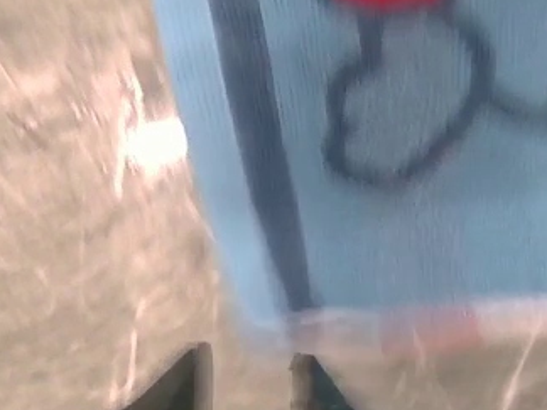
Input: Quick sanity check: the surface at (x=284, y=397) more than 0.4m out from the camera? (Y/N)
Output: N
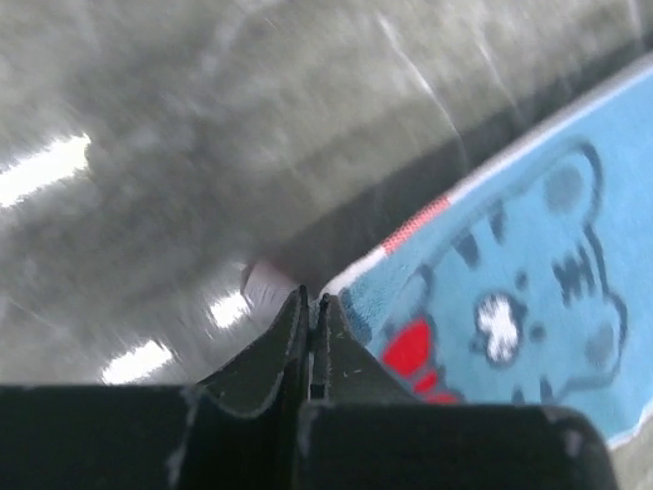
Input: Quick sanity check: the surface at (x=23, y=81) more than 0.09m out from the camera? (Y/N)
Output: Y
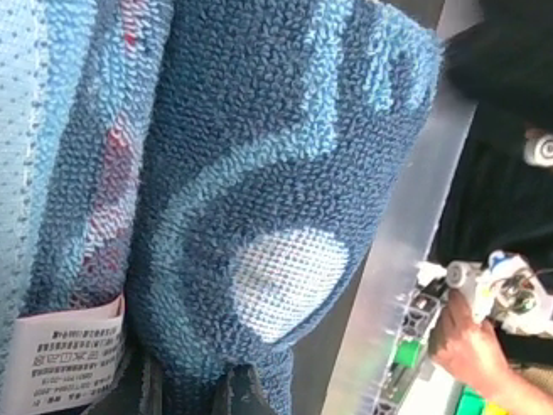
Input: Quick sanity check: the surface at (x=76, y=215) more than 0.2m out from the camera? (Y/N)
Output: N
